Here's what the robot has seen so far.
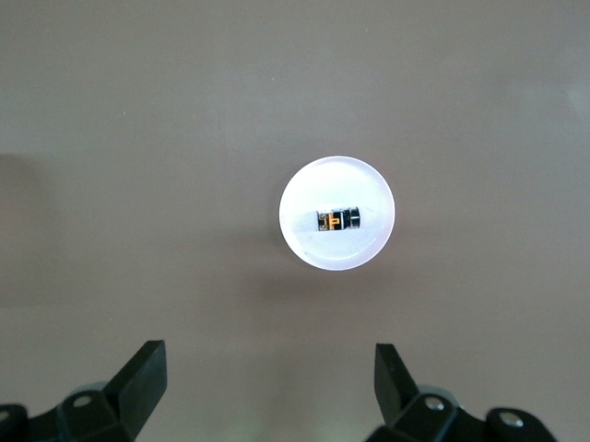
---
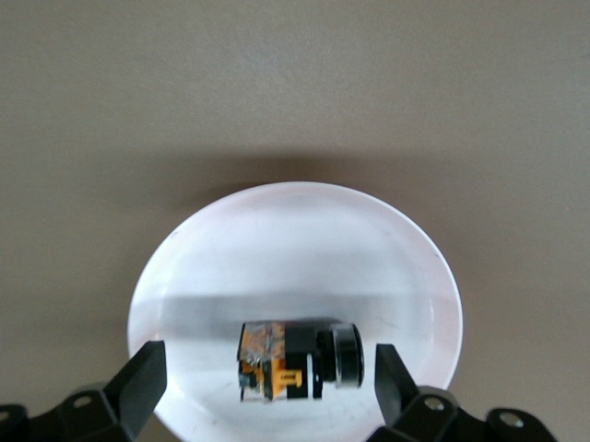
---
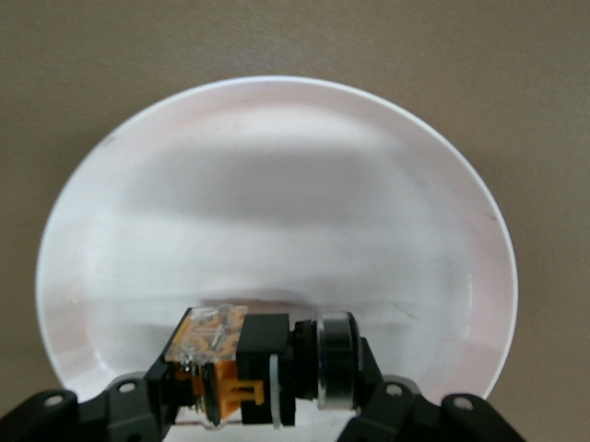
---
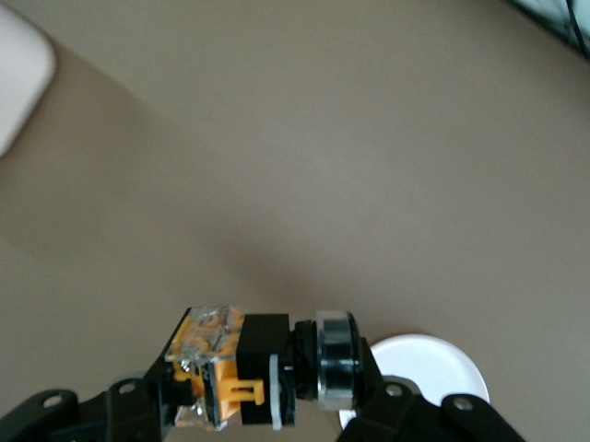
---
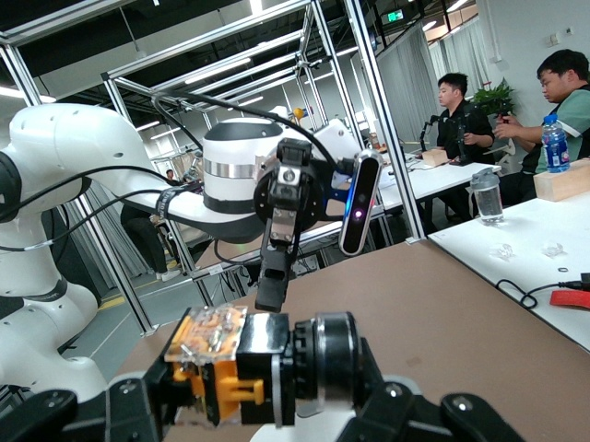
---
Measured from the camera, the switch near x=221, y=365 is 4.5 inches away.
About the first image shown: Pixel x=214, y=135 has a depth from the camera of 22.3 inches.
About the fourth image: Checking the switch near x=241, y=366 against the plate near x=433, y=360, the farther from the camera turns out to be the plate.
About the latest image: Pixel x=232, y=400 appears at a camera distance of 4.6 inches.
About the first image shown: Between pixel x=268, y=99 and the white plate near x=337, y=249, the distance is 10.5 inches.
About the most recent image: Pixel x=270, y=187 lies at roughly 12.4 inches from the camera.
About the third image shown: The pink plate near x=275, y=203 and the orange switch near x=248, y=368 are 2.3 inches apart.
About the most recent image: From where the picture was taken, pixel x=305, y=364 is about 4.7 inches away.
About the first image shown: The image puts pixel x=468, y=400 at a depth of 25.2 inches.
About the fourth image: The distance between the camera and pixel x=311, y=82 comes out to 17.8 inches.
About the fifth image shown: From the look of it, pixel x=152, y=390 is 4.5 inches from the camera.
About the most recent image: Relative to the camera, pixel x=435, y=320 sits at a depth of 34.4 inches.
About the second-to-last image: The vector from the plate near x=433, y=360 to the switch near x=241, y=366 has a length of 16.2 inches.
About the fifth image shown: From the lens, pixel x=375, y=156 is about 12.9 inches away.
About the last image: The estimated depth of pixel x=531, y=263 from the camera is 37.7 inches.
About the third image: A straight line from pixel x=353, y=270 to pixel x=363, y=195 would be 1.2 inches long.
